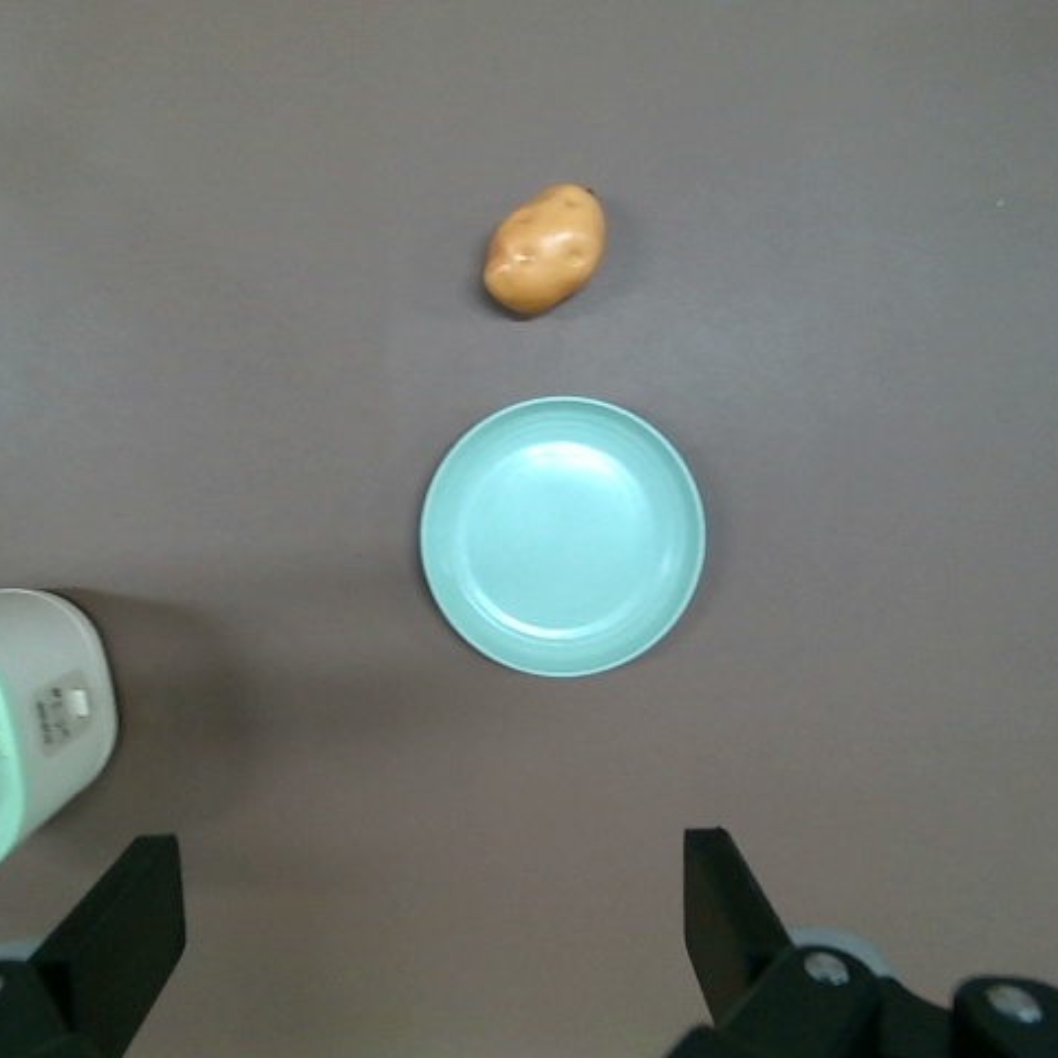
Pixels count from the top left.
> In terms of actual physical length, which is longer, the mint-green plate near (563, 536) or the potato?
mint-green plate
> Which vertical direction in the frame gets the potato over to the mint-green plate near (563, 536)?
down
